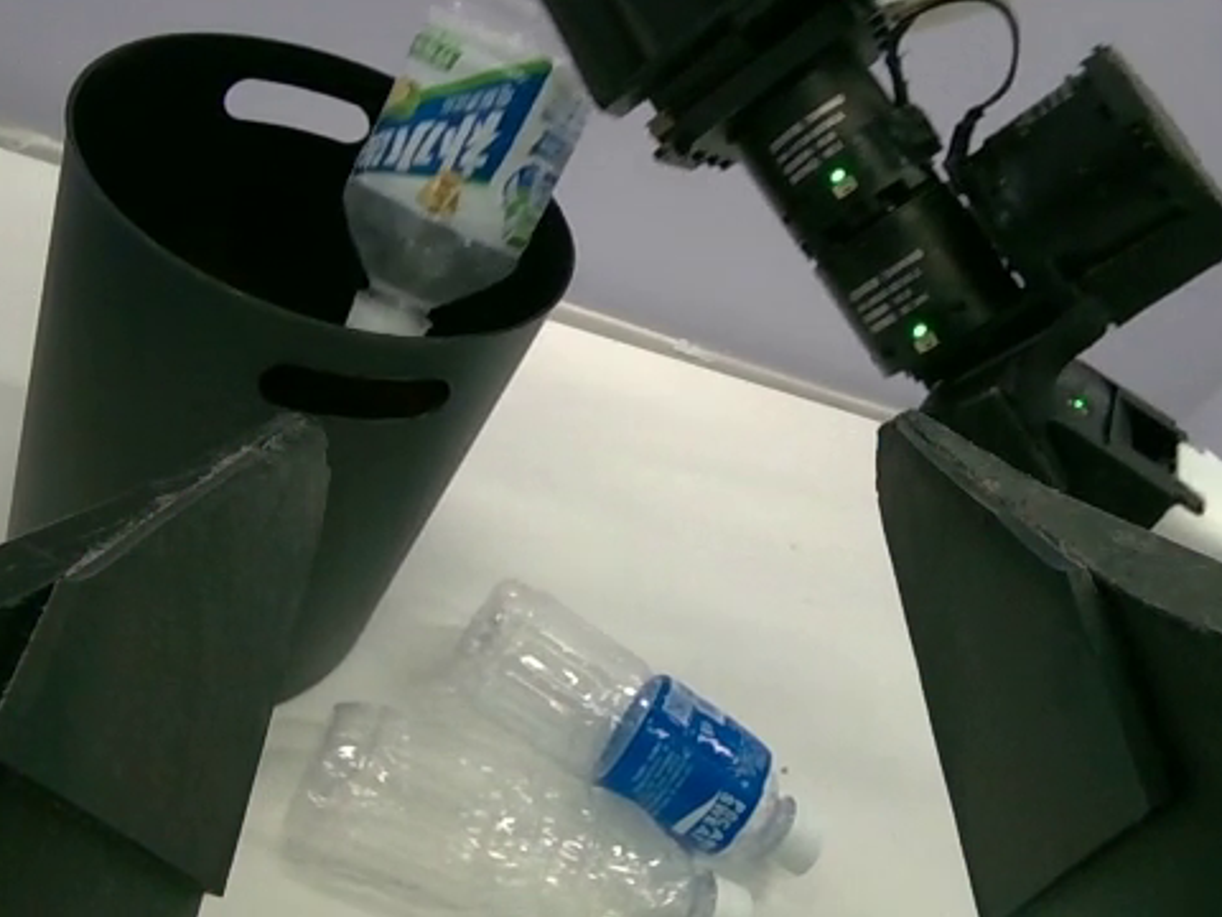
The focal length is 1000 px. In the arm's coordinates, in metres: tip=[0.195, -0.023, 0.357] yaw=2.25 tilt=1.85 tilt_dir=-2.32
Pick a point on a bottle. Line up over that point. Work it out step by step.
Bottle: pixel (472, 141)
Spot straight below the gripper: below the image
Error right in the image: about -0.029 m
Error up in the image: about 0.202 m
Image right, in the arm's axes = (cos(yaw), sin(yaw)) = (cos(2.25), sin(2.25)) = (-0.628, 0.778)
Image up, in the arm's axes = (-sin(yaw), cos(yaw)) = (-0.778, -0.628)
Move = error right * image right + error up * image up = -0.029 * (-0.628, 0.778) + 0.202 * (-0.778, -0.628) = (-0.139, -0.149) m
Goal = tip + move = (0.195, -0.023) + (-0.139, -0.149) = (0.056, -0.172) m
Length of the move = sqrt((-0.139)^2 + (-0.149)^2) = 0.204 m
Lined up already (within 0.02 m)? 0.204 >= 0.02, so no
